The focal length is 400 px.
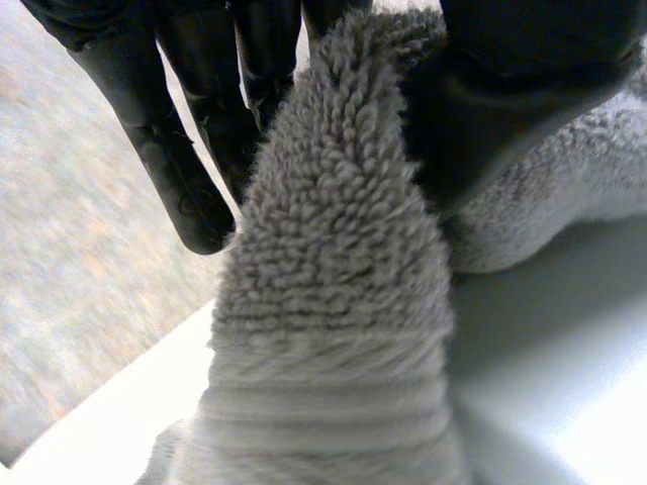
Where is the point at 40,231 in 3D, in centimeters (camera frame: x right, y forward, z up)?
(-39.3, 54.4, 1.9)

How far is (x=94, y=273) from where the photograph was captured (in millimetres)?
573

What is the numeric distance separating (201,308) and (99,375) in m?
0.173

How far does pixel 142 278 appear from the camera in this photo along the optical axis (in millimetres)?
598

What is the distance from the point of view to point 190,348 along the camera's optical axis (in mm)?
532

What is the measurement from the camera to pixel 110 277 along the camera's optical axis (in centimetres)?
58.1

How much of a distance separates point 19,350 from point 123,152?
0.313 meters

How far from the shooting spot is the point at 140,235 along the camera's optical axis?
1.941 ft

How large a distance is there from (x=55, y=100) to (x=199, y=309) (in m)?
0.358

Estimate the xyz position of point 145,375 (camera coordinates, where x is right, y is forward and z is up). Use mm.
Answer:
(-244, 536, -176)

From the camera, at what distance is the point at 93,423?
49.3 centimetres

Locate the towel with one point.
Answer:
[334, 303]

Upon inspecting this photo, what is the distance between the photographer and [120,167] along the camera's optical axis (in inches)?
22.62

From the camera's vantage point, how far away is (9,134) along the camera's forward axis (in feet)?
1.713

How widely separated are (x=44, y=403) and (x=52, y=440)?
6.2 centimetres
